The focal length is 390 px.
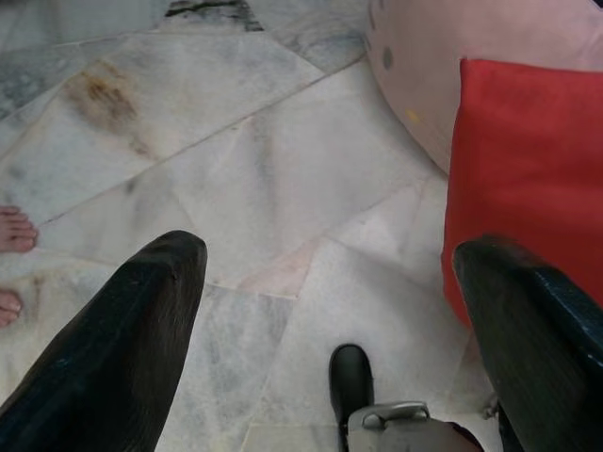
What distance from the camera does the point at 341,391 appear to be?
596 millimetres

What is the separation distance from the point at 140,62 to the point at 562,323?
2.872 ft

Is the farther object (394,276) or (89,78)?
(89,78)

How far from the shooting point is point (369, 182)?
69.9 centimetres

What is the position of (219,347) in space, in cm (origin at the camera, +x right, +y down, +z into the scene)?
(-14.7, 20.6, 63.9)

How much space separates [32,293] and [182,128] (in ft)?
1.316

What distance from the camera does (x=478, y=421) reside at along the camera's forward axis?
0.615m

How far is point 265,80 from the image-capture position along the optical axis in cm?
74.6

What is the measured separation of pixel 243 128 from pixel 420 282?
0.432m

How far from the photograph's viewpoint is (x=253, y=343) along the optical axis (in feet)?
2.103

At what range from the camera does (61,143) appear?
0.734m

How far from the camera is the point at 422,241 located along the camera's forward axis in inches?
26.61

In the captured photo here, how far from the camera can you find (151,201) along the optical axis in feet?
2.309

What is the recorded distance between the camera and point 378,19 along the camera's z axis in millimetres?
612

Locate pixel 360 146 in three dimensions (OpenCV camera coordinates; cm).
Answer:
(10.1, -14.5, 71.3)

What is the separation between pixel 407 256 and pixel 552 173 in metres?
0.430

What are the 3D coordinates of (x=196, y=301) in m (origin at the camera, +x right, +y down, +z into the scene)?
(-0.028, 0.020, 0.096)

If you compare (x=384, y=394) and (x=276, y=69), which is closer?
(x=384, y=394)

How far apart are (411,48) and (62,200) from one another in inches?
26.00

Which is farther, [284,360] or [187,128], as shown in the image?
[187,128]

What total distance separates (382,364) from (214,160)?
471mm
